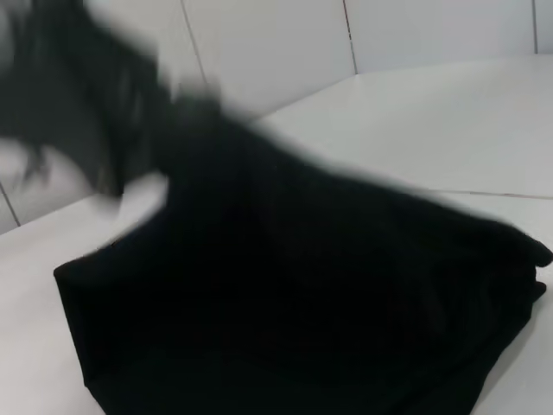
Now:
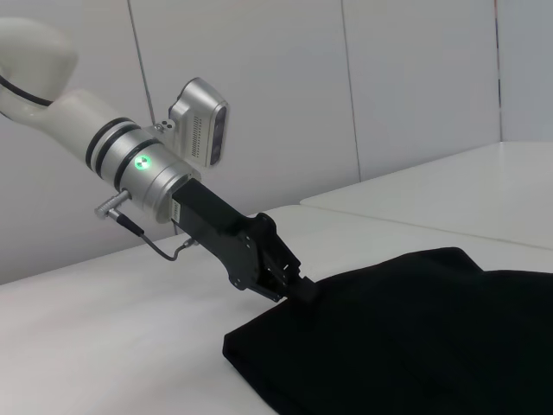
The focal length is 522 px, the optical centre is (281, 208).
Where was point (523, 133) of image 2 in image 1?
[374, 64]
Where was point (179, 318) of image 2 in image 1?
[1, 334]
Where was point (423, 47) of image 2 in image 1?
out of view
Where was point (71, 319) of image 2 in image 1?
out of view
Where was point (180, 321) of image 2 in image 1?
[1, 337]
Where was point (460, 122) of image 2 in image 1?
[314, 59]
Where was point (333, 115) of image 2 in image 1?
[179, 68]
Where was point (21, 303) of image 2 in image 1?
out of view
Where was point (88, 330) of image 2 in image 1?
out of view
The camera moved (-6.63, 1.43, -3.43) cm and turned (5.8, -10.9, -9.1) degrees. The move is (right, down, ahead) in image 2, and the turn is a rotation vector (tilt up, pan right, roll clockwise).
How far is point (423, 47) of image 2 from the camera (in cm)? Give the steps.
Match in image 1: out of view, so can't triangulate
Depth: about 107.1 cm
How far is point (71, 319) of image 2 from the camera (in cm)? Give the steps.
Match in image 1: out of view, so can't triangulate
Depth: about 54.3 cm
